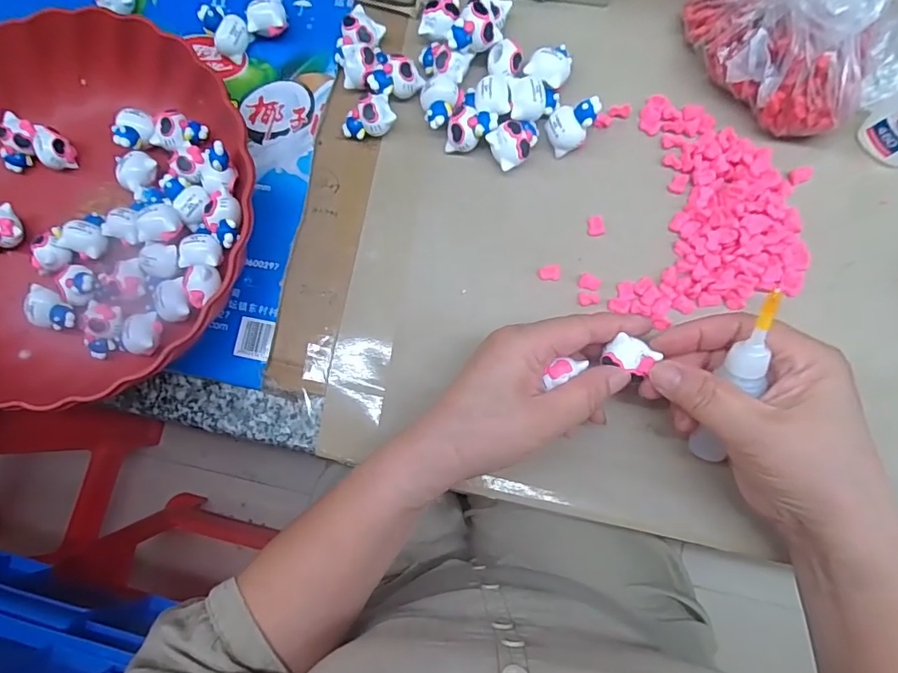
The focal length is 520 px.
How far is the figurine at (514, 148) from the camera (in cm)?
32.3
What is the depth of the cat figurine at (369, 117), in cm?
33.9
